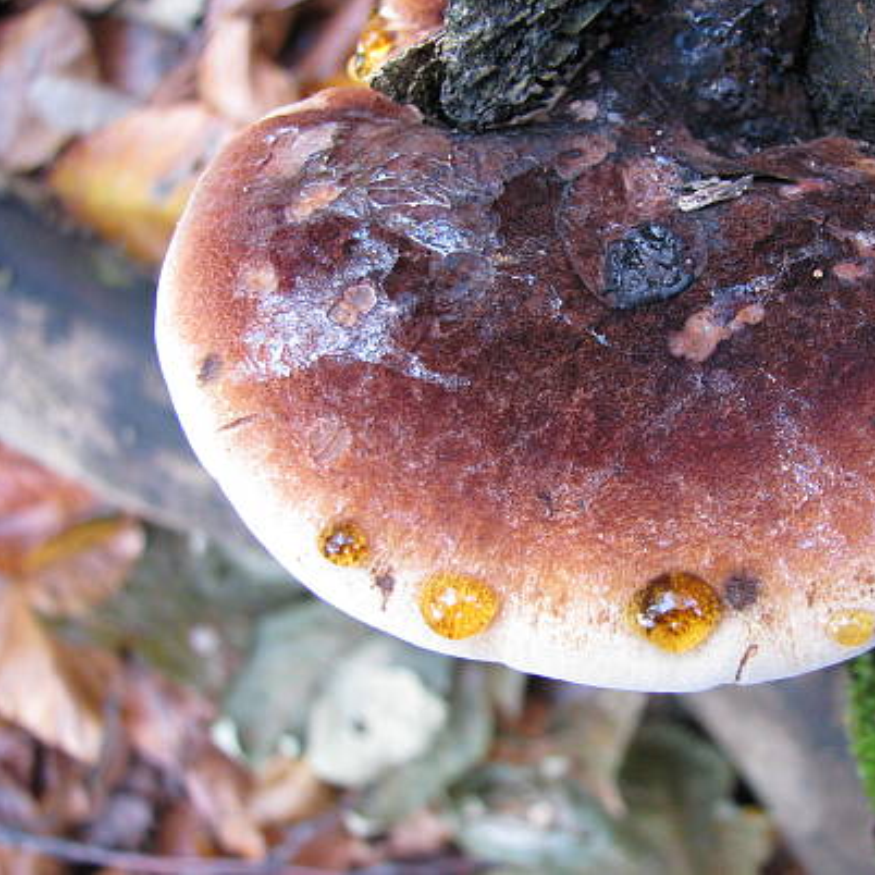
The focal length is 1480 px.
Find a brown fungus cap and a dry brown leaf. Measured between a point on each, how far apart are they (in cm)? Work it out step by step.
Brown fungus cap: pixel (590, 390), depth ≈ 19.0 cm
Dry brown leaf: pixel (138, 175), depth ≈ 33.9 cm
Offset across the image ≈ 11.7 cm
Depth offset = 33.9 - 19.0 = 14.9 cm
Distance = sqrt(offset across the image^2 + depth offset^2) = sqrt(11.7^2 + 14.9^2) = 18.9 cm
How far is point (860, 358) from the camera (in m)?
0.19
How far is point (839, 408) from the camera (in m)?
0.19
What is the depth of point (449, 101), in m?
0.22
